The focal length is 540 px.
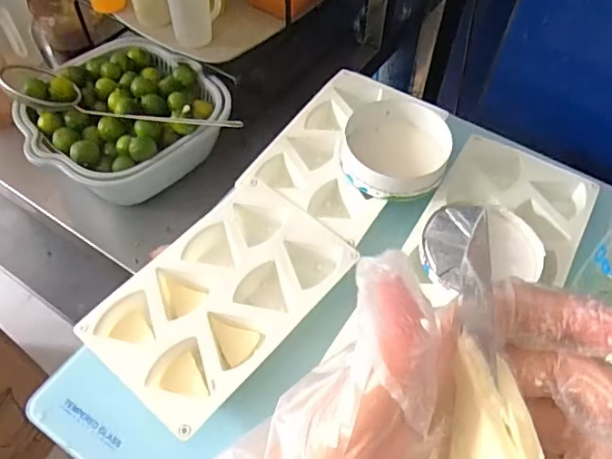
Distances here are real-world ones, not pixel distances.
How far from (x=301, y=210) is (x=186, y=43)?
27.4cm

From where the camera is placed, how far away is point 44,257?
1.268 m

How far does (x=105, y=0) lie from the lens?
2.252ft

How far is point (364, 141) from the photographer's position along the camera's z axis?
598 millimetres

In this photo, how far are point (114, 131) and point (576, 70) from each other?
63.8 cm

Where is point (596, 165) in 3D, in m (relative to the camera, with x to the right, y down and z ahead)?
(0.417, -0.092, 0.777)

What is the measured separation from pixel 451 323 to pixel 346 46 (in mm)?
710

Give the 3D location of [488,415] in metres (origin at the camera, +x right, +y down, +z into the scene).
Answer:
(0.054, 0.055, 0.160)

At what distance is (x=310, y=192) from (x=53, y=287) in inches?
38.31

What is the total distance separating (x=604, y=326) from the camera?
0.499ft

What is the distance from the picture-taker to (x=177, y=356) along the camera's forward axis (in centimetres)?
46.1

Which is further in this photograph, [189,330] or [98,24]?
[98,24]

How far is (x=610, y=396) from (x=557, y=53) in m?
0.761

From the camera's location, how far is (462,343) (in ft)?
0.551

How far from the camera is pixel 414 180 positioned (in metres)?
0.533

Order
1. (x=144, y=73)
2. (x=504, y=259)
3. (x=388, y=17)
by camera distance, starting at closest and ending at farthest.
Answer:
(x=504, y=259), (x=144, y=73), (x=388, y=17)

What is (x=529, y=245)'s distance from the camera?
0.509 meters

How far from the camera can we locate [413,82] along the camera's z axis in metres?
1.135

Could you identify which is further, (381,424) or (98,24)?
(98,24)

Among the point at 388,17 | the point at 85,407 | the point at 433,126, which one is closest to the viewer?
the point at 85,407

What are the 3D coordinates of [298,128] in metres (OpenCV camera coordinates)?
(-0.009, -0.114, 0.607)

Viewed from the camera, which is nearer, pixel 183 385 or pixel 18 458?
pixel 183 385

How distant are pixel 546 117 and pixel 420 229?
43.4 centimetres
